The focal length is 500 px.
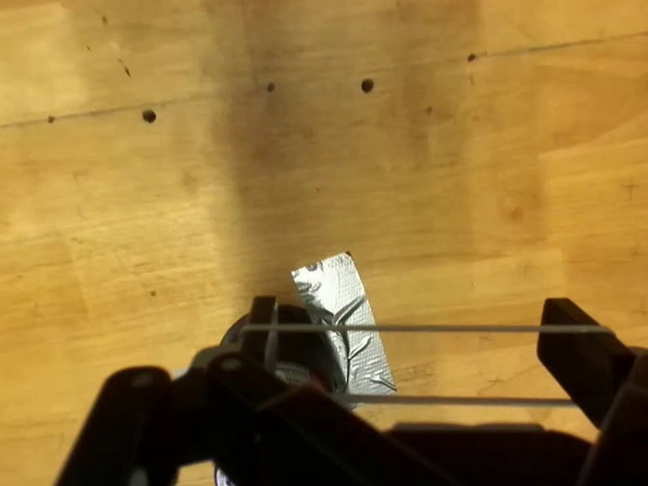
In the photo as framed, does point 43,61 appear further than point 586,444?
Yes

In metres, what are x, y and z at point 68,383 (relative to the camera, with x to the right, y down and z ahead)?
(-0.202, 0.112, 0.389)

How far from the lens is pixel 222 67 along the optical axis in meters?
0.349

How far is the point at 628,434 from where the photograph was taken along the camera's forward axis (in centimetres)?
8.6

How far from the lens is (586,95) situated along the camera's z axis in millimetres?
368

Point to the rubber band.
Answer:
[443, 329]

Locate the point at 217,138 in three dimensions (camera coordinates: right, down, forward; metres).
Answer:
(-0.078, -0.076, 0.358)

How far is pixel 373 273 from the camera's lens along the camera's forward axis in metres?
0.387

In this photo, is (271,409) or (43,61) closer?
(271,409)

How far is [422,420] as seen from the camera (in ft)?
1.365

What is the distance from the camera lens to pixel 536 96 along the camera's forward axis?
1.204ft

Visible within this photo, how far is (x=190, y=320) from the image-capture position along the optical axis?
0.385 metres

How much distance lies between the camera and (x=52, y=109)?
0.347 m

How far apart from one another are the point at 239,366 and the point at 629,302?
0.393 m

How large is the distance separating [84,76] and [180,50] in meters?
0.070

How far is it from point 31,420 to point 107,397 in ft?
1.203

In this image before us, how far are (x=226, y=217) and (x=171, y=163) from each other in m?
0.056

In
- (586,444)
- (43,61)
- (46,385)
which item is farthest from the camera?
(46,385)
